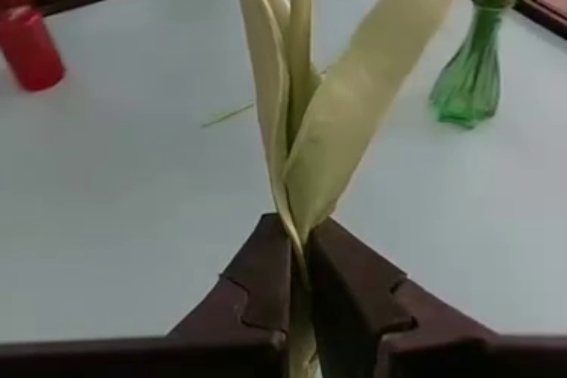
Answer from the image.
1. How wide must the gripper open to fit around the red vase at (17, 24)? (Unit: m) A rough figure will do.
~0.05 meters
